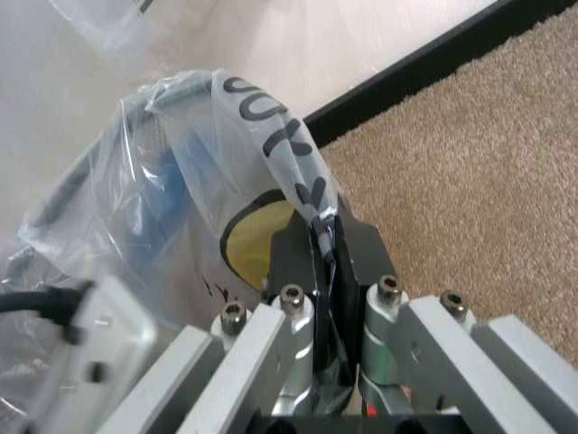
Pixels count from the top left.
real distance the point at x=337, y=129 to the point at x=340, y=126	0.7 cm
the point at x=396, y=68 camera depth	39.1 cm
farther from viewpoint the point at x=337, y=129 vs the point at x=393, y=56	the point at x=337, y=129
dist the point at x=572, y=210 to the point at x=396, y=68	22.5 cm
